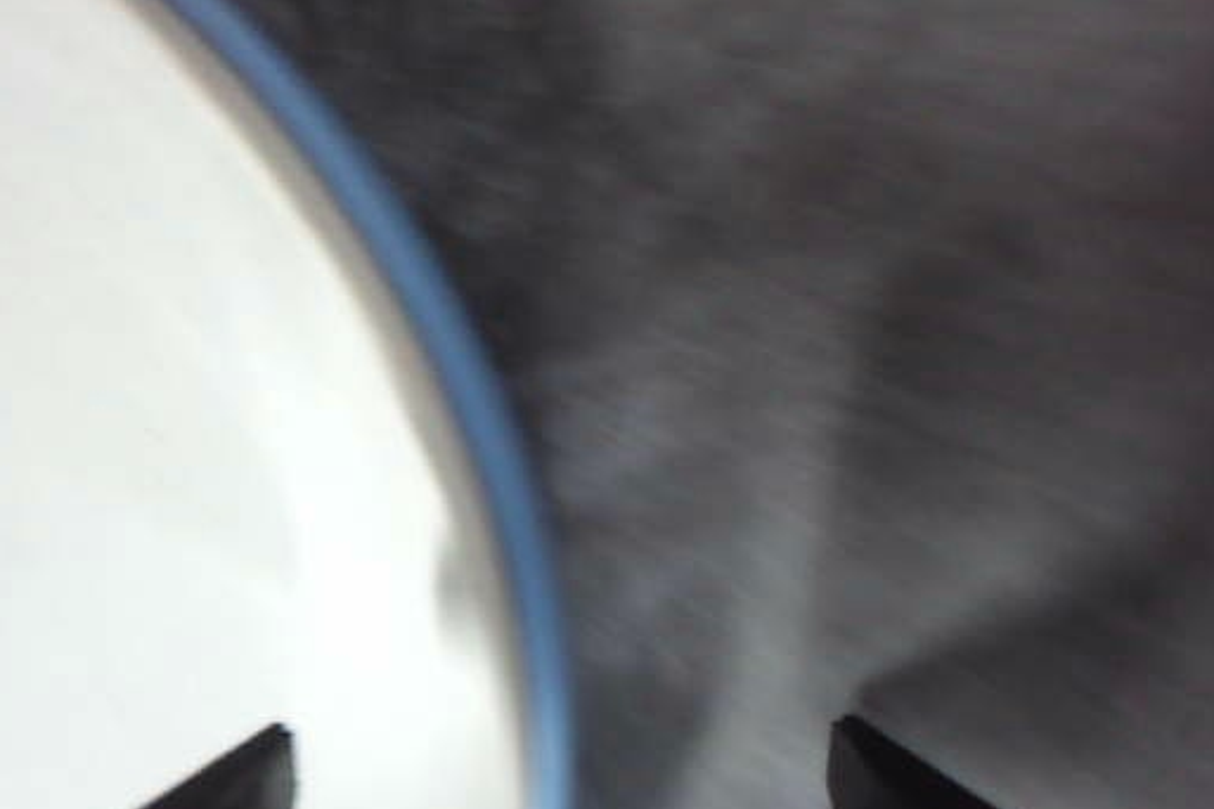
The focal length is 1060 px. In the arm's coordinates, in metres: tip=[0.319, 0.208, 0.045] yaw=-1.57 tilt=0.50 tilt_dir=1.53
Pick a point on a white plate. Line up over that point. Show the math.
White plate: pixel (145, 490)
Going straight down, the gripper lands at: (622, 700)
Error right in the image ≈ -0.066 m
Error up in the image ≈ 0.021 m
Image right, in the arm's axes = (cos(yaw), sin(yaw)) = (cos(-1.57), sin(-1.57)) = (0.001, -1.000)
Image up, in the arm's axes = (-sin(yaw), cos(yaw)) = (1.000, 0.001)
Move = error right × image right + error up × image up = -0.066 × (0.001, -1.000) + 0.021 × (1.000, 0.001) = (0.021, 0.066) m
New position = tip + move = (0.319, 0.208) + (0.021, 0.066) = (0.340, 0.274) m
Distance to move = √(0.021² + 0.066²) = 0.069 m
Lined up before moving (within 0.02 m)? 0.069 ≥ 0.02, so no
